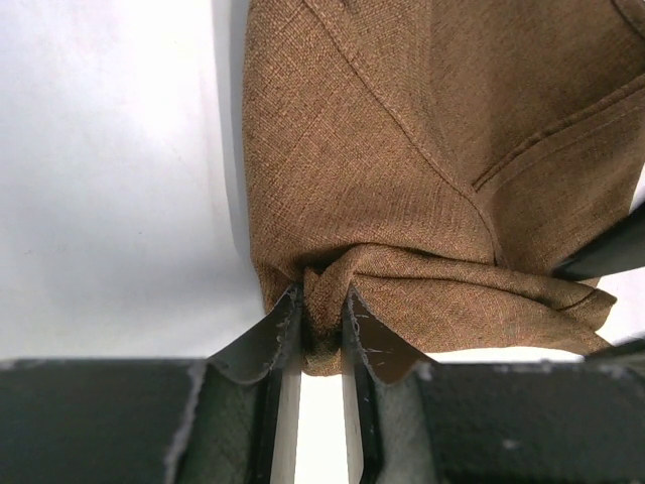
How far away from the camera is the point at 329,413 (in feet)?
0.583

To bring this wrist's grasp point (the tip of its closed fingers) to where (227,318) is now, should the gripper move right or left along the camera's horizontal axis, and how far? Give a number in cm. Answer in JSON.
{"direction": "left", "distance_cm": 3.4}

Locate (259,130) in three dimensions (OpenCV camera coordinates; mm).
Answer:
(-22, -36, 129)

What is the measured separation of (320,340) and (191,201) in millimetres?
64

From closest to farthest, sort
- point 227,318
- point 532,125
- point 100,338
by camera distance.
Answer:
point 100,338, point 227,318, point 532,125

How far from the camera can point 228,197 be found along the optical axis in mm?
134

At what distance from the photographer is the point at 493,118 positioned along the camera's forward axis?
0.598 ft

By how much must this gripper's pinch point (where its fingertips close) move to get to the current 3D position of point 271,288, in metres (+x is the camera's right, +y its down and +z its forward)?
(-0.018, 0.000, -0.006)

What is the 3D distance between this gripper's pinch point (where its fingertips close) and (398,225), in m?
0.038

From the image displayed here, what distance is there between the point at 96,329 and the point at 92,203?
0.040 m

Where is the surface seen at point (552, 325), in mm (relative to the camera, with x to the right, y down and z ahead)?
(113, 42, 190)

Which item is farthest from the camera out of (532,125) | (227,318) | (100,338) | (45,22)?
(532,125)

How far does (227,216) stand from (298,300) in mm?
39

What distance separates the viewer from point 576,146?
0.201 metres

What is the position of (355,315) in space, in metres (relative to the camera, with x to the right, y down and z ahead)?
(0.008, 0.020, 0.107)

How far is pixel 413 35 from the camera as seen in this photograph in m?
0.147

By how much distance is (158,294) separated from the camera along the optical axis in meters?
0.129

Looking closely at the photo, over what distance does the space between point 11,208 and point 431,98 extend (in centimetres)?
15.0

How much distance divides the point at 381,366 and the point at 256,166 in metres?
0.083

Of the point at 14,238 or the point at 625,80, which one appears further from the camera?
the point at 625,80

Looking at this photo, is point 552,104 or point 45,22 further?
point 552,104

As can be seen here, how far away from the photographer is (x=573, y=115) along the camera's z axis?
19.6 centimetres

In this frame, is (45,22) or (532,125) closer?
(45,22)

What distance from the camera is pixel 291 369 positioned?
0.288ft

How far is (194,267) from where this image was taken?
0.437 ft

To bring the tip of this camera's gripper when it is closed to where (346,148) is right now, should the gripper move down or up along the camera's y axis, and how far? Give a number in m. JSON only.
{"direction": "up", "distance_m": 0.051}

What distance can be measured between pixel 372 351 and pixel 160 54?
10.3 cm
